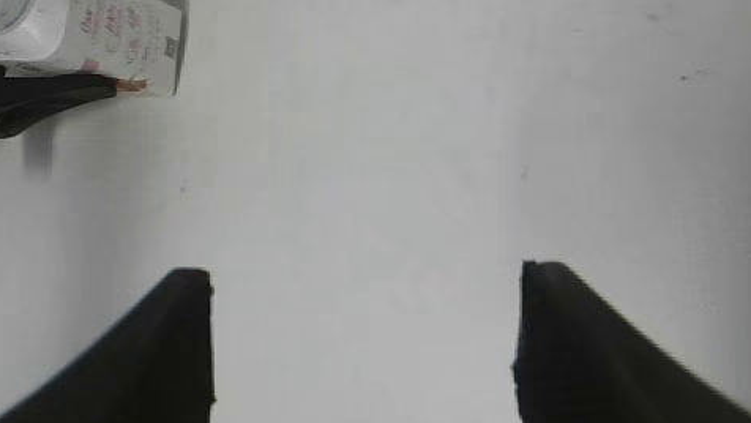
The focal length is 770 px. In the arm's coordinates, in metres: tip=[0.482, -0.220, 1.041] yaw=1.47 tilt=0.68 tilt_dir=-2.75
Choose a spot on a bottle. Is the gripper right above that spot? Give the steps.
Bottle: pixel (41, 10)
Going straight down, the gripper lands at: (556, 293)
Offset right in the picture ≈ -0.207 m
Offset up in the picture ≈ 0.129 m
Picture right, in the arm's axes = (cos(yaw), sin(yaw)) = (cos(1.47), sin(1.47)) = (0.101, 0.995)
Picture up, in the arm's axes = (-sin(yaw), cos(yaw)) = (-0.995, 0.101)
Move = offset right × picture right + offset up × picture up = -0.207 × (0.101, 0.995) + 0.129 × (-0.995, 0.101) = (-0.149, -0.193) m
Target = tip + move = (0.482, -0.220) + (-0.149, -0.193) = (0.333, -0.413) m
Length of the move = √((-0.149)² + (-0.193)²) = 0.244 m
Lined up (within 0.02 m)? 0.244 ≥ 0.02, so no
